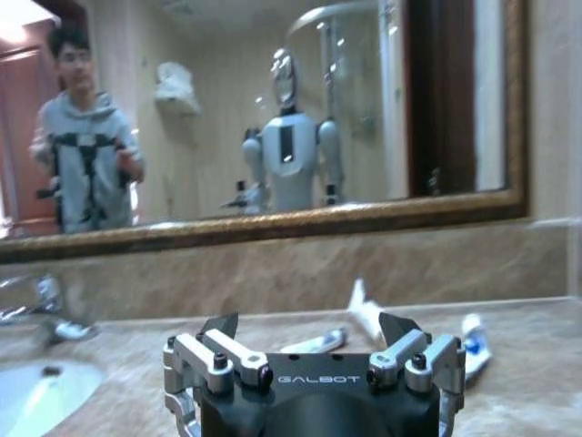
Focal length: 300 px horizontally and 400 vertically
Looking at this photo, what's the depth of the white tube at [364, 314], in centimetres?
about 55.0 centimeters
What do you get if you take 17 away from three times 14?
Twenty-five (42 minus 17)
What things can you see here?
Sink, faucet, mirror, tubes, gripper, reflected person and robot
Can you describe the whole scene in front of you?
Your gripper is held over a marble-look bathroom counter with a few whitish tube-like items on it and a sink with a metal faucet on the left. A framed mirror above the counter reflects a person in a light hooded top and a grey humanoid robot.
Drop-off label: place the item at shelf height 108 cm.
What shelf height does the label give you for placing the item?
The label gives a shelf height of 108 cm.
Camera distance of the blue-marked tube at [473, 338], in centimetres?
about 47.5 centimeters
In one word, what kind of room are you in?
Bathroom
